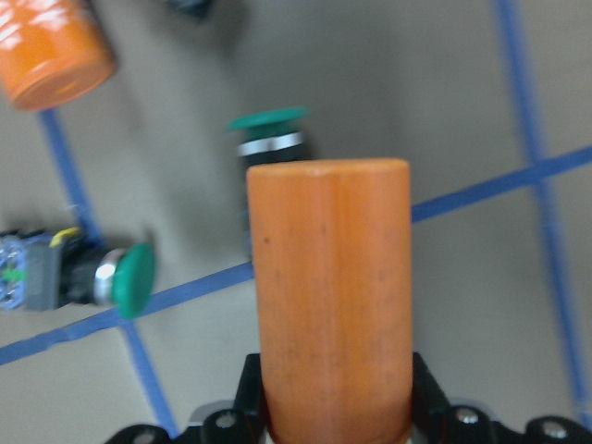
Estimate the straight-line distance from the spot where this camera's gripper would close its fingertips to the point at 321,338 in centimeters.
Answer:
6.1

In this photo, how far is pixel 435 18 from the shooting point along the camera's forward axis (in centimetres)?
20.5

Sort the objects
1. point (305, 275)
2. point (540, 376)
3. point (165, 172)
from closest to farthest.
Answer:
point (305, 275) < point (165, 172) < point (540, 376)

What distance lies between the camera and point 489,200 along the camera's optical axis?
21.9cm

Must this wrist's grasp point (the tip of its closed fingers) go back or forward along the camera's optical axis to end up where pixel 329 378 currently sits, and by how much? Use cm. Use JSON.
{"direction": "back", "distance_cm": 5.2}

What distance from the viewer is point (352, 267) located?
0.105 metres

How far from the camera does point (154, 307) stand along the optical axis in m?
0.222

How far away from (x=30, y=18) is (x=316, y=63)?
12.2cm

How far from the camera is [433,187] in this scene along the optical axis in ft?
0.713

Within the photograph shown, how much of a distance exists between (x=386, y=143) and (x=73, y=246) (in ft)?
0.526

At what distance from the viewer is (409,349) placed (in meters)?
0.118

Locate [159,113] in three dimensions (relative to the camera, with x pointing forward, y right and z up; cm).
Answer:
(20.9, -6.7, 5.4)

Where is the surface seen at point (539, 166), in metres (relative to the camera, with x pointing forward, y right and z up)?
(0.218, 0.123, 0.029)

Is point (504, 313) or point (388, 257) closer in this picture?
point (388, 257)

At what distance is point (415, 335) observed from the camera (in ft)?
0.754

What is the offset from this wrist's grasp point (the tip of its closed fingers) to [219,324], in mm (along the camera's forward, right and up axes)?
(64, -54, 5)

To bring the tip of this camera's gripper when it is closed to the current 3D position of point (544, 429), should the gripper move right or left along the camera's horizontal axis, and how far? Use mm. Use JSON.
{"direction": "right", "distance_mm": 45}

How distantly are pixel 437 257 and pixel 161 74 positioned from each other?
165mm

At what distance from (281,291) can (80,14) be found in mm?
162

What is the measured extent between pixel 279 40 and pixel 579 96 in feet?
0.496

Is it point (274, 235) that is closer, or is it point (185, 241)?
point (274, 235)

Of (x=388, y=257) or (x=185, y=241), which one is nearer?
(x=388, y=257)

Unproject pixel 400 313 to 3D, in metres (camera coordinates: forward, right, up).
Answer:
(0.113, 0.027, -0.024)

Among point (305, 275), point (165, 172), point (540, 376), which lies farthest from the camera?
point (540, 376)

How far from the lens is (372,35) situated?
0.673 feet

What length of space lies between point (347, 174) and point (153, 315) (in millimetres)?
160

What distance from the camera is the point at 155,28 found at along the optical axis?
0.665 ft
